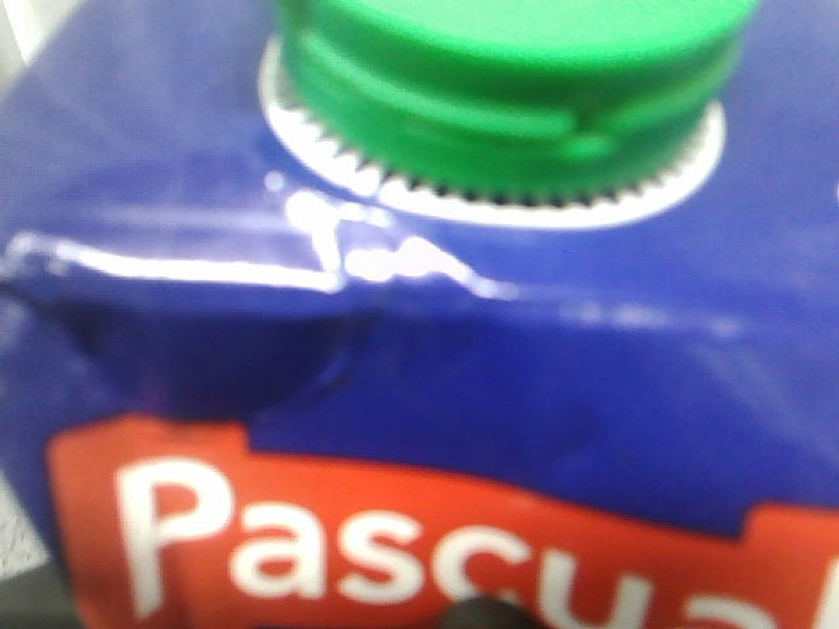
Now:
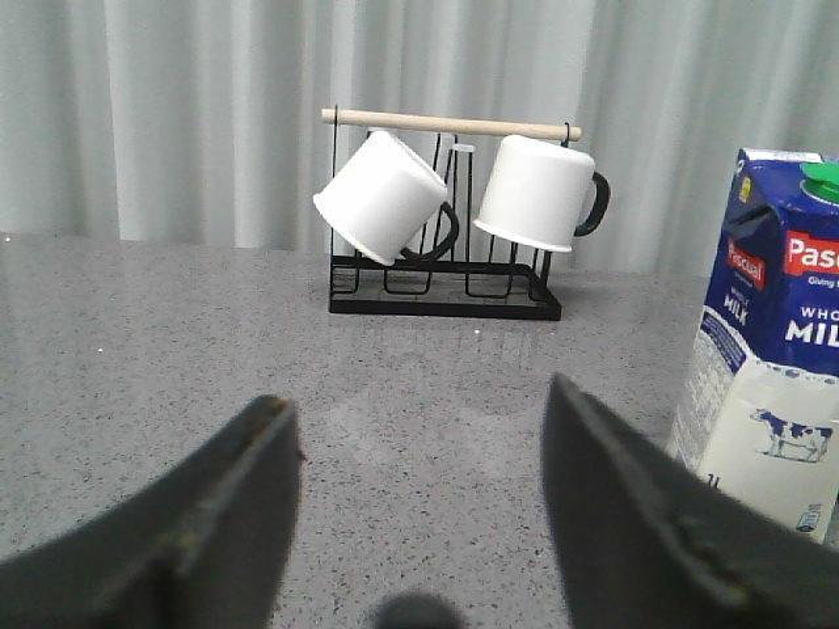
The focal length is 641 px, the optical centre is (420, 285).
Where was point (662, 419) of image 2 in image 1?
out of view
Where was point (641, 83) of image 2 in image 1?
out of view
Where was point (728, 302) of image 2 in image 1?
out of view
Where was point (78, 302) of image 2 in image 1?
out of view
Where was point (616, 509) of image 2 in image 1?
on the gripper
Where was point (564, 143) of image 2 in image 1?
out of view
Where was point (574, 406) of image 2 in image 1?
on the gripper
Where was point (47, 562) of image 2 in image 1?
on the gripper
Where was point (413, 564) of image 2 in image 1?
out of view
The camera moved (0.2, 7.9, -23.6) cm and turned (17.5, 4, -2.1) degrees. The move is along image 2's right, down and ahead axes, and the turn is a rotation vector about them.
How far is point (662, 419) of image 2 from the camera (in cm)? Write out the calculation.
Same point in image 1: out of view, so can't triangulate
Estimated depth ≈ 47.6 cm
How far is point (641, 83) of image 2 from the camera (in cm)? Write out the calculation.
Same point in image 1: out of view, so can't triangulate
Estimated depth ≈ 75.1 cm
